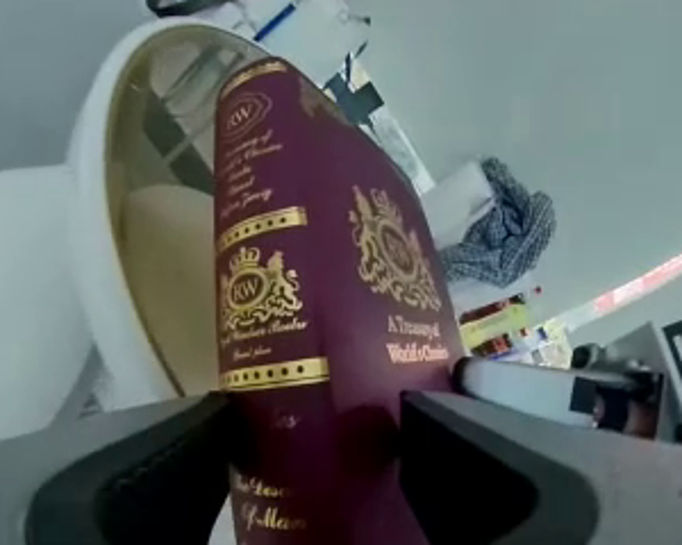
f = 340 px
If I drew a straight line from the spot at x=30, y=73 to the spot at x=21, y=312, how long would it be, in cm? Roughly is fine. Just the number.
20

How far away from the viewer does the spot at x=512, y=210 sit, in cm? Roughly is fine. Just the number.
76

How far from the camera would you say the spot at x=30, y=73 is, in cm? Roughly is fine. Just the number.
20

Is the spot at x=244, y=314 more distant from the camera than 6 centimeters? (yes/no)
Yes

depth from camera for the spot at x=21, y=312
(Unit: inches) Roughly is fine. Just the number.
7

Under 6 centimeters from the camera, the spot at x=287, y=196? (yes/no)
No

